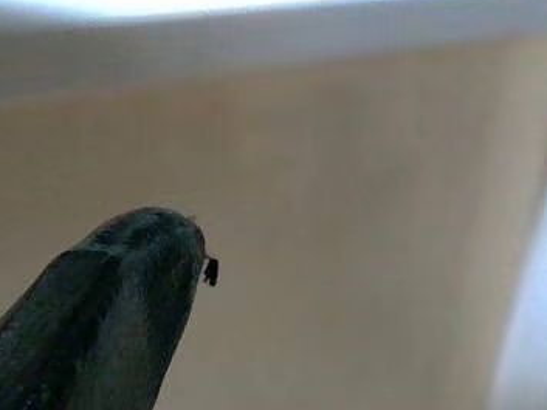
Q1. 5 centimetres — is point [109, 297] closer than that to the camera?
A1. no

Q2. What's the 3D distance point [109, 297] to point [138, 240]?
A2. Just about 1.3 centimetres.

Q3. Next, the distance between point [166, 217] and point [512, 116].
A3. Looks like 42.6 centimetres.

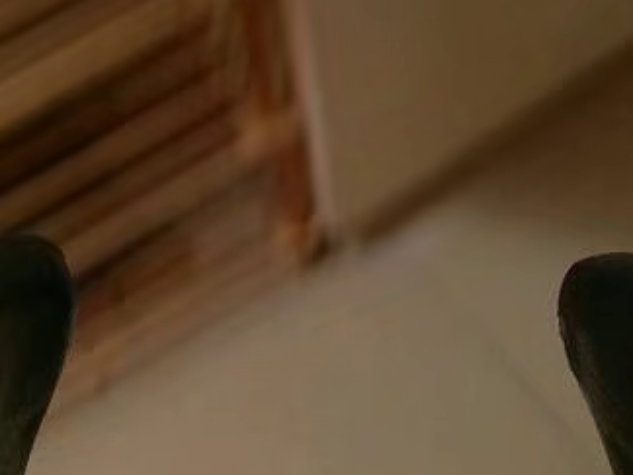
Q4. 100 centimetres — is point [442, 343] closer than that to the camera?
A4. yes

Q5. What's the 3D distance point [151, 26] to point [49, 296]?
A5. Just about 47.2 centimetres.

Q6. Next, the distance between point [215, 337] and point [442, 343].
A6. Looks like 23.9 centimetres.

